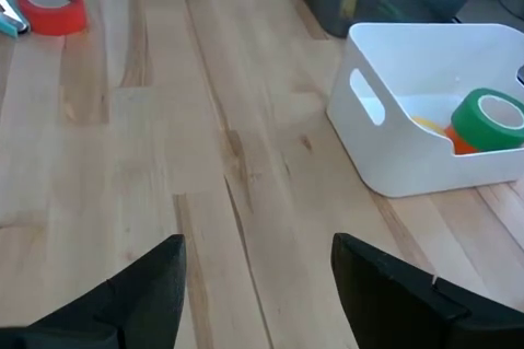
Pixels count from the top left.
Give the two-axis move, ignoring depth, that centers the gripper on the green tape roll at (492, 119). 21.2 centimeters to the right / 0.9 centimeters up
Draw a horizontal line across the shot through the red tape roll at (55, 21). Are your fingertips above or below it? below
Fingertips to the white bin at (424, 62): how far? 34.4 centimeters
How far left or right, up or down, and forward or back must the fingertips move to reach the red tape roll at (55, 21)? 19.3 centimeters to the left / 9.5 centimeters up / 30.2 centimeters forward
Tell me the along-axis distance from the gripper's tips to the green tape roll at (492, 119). 21.2 centimeters
